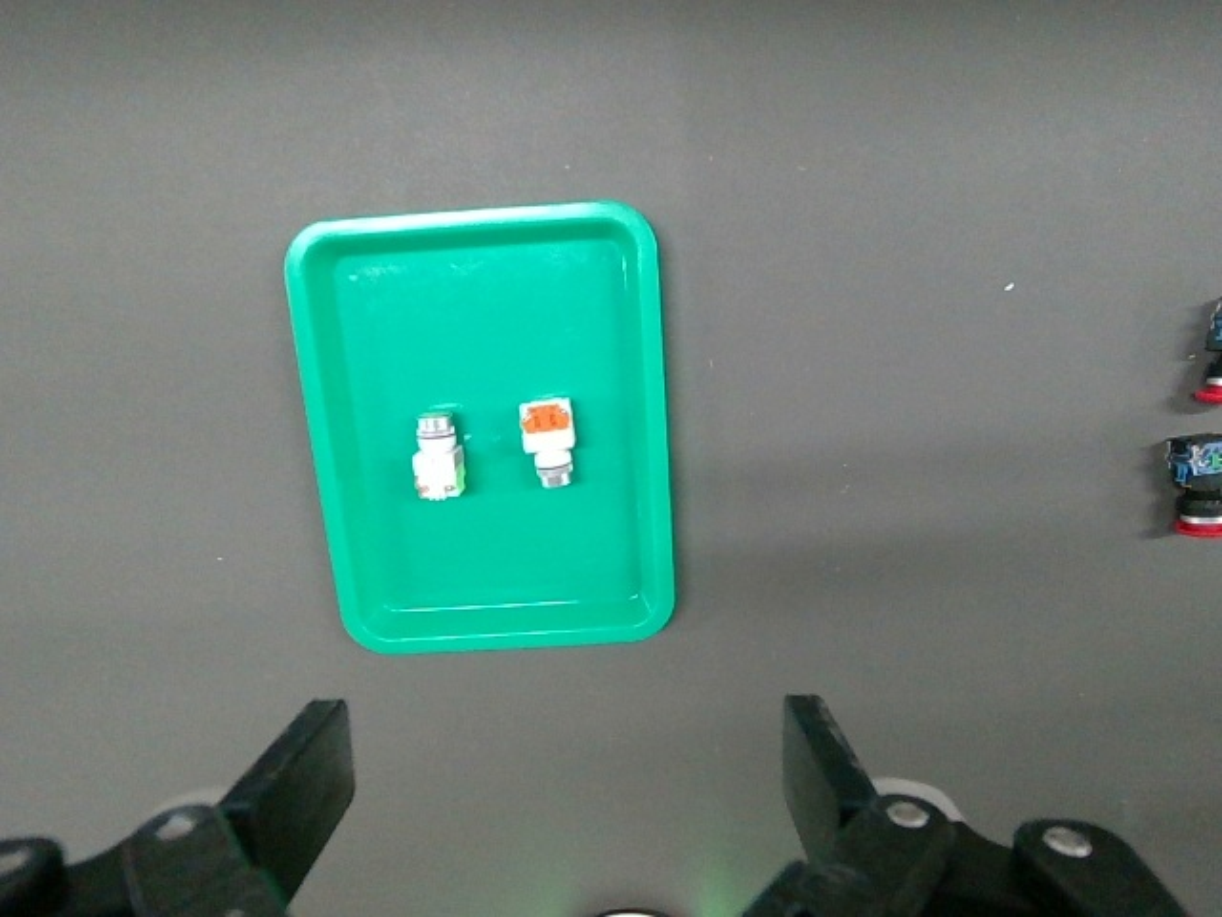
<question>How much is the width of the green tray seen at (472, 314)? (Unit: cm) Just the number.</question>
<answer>26.5</answer>
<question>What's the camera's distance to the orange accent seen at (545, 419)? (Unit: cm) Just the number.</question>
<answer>54.4</answer>
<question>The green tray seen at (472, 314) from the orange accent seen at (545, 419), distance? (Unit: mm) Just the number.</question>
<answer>97</answer>
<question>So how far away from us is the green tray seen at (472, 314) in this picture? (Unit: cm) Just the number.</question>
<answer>55.4</answer>
